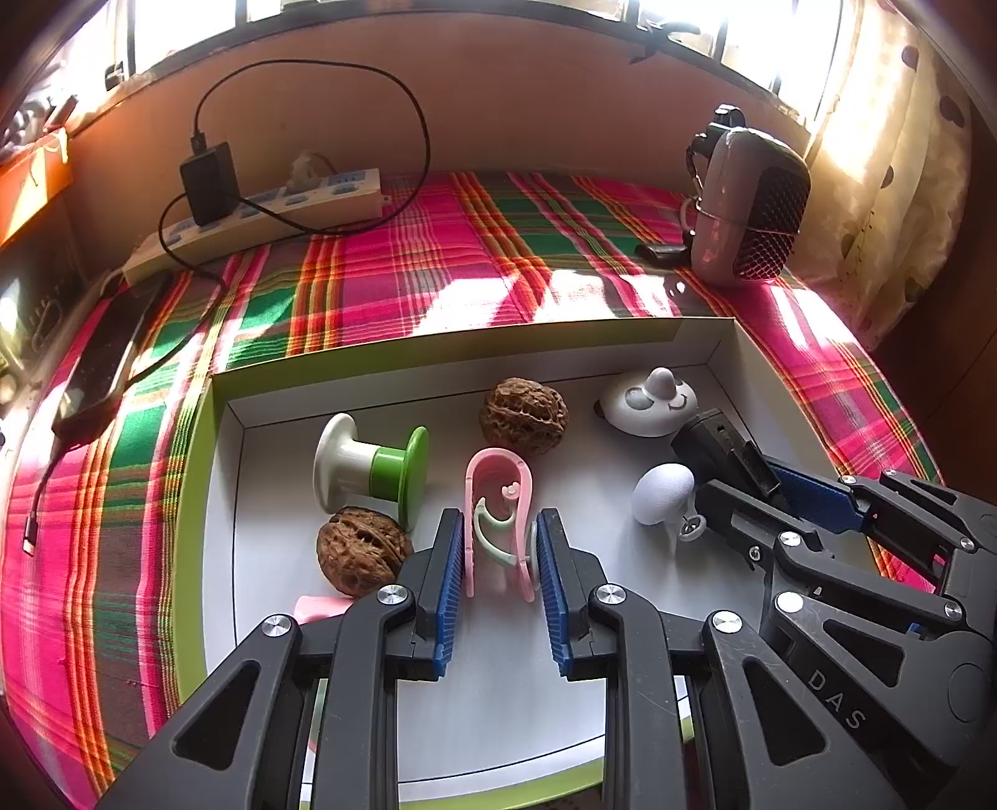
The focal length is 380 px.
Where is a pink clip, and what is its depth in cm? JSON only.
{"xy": [493, 465], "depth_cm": 12.6}
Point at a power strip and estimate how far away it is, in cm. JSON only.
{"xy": [348, 198], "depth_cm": 24.4}
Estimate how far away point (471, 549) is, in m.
0.111
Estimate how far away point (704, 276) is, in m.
0.245
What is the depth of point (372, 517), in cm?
10.8
